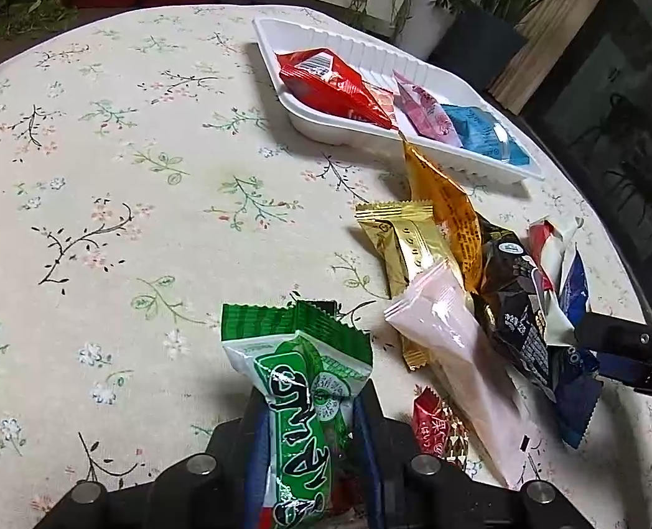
- the pink packet at pixel <427, 114> / the red packet at pixel <334, 89> distance (cm): 13.6
- the point at <83, 254> range from camera (cm): 14.2
- depth reading for the round table at pixel <76, 176> (cm): 16.5
- the blue packet at pixel <489, 135> distance from viewpoint (cm): 32.8
- depth of the pink packet at pixel <427, 114> (cm): 32.4
- farther one between the green snack packet at pixel <303, 393> and the point at <32, 261>: point at <32, 261>
- measured distance the green snack packet at pixel <303, 393> to the white tray at pixel <325, 129> (cm): 17.9
